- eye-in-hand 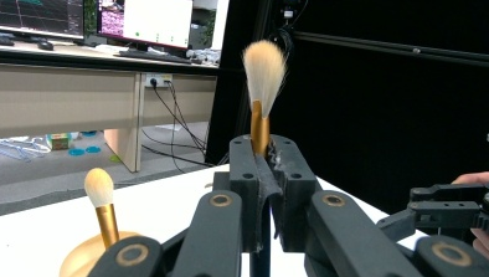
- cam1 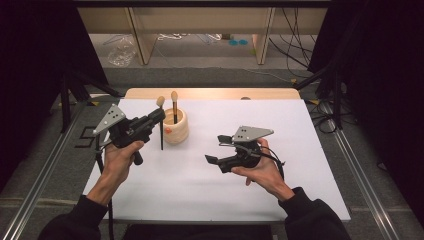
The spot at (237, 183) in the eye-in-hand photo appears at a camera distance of 0.08 m.
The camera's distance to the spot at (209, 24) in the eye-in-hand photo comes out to 2.97 m.
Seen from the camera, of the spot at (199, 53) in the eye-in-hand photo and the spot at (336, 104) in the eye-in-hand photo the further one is the spot at (199, 53) in the eye-in-hand photo.
